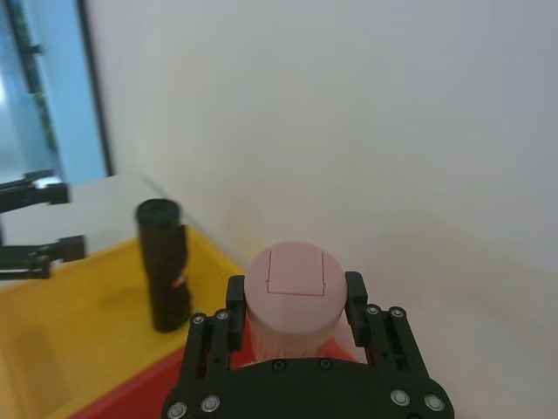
> What's the depth to the red plastic bin at (148, 393), in inches?
Its depth is about 10.7 inches.
> Quick check: how far is the flip-top lid at (294, 300) from the rectangular yellow plastic bin at (79, 327), in inches?
roughly 14.0 inches
> I want the one farther from the camera, the flip-top lid or the rectangular yellow plastic bin at (79, 327).
The rectangular yellow plastic bin is the farther one.
> Please work out how wide the flip-top lid is. (Unit: inches)
1.8 inches
